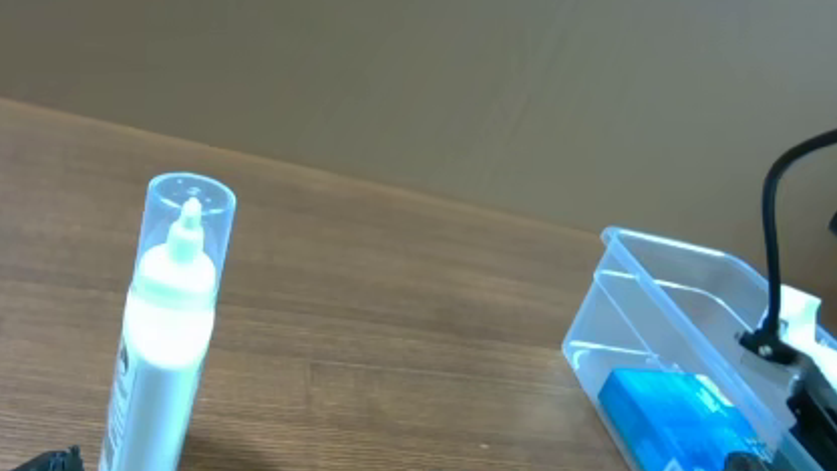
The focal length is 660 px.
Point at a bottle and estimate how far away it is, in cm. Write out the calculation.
Location: (168, 325)
Endpoints: (121, 341), (204, 356)
Apparent size = √((204 − 121)² + (356 − 341)²) = 84 px
Actual size ≈ 2.8 cm
Depth = focal length × actual size / apparent size = 660 × 2.8 / 84 = 22.0 cm
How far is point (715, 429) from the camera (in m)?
0.378
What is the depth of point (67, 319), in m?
0.350
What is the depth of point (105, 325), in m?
0.356
